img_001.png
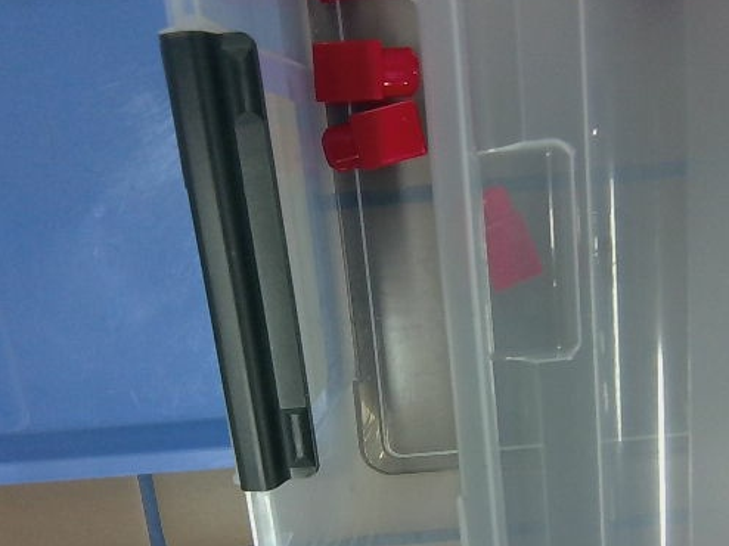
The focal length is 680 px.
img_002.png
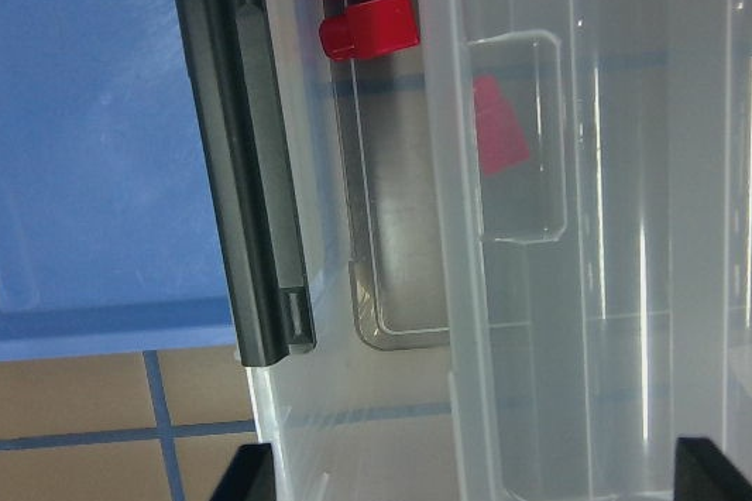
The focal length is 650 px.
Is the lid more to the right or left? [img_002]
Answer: Right.
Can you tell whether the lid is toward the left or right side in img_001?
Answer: Right.
